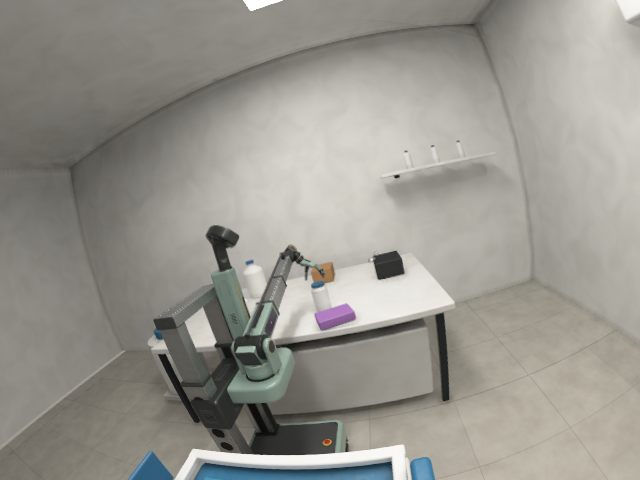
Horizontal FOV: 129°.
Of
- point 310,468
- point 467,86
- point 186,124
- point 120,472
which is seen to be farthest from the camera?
point 186,124

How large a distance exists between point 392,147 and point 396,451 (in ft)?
8.916

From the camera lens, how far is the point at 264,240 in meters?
3.095

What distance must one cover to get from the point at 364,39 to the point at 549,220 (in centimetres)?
278.0

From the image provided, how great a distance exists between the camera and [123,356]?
3.500 meters

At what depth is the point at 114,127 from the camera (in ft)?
9.416

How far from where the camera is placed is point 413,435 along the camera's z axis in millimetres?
1404

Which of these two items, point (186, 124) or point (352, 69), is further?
point (186, 124)

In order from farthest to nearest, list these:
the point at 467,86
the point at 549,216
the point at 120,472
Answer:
the point at 467,86 > the point at 549,216 > the point at 120,472

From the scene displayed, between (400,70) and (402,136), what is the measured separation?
76.2cm

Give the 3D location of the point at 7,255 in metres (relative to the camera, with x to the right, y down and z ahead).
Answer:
(-4.003, 0.199, 2.029)

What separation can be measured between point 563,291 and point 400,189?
6.944 feet

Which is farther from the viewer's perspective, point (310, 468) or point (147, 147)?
point (147, 147)

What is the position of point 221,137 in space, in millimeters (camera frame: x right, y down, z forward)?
(-1117, -1163, 2947)

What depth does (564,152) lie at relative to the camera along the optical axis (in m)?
1.775

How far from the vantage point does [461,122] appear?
8.594 feet

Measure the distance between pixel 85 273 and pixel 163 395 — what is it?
2623 millimetres

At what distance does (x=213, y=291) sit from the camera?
4.155 feet

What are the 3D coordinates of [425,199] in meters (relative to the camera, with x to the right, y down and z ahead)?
(1.106, -0.425, 2.818)

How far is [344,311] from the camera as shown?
1615 mm

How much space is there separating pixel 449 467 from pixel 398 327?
92.7 centimetres

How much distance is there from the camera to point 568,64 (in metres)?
1.305

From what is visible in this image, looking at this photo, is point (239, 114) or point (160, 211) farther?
point (160, 211)
